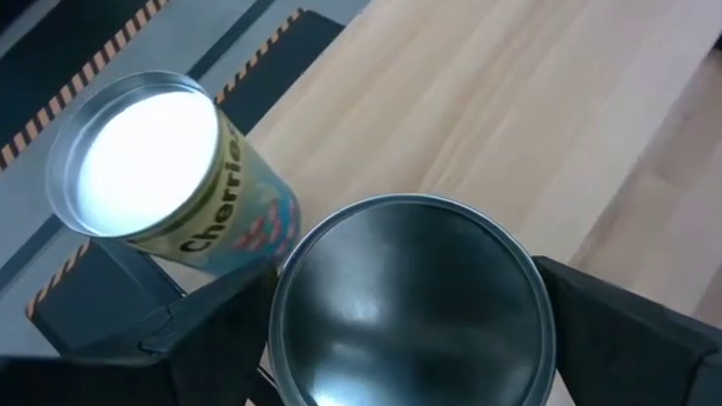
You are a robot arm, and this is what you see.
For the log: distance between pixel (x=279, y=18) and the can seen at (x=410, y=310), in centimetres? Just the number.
165.5
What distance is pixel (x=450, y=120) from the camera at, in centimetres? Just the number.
23.7
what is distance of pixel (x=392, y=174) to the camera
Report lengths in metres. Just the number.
0.231
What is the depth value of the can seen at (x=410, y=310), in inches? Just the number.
3.8
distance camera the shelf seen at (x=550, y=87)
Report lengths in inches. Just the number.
9.2
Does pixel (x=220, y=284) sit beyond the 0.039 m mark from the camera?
Yep.
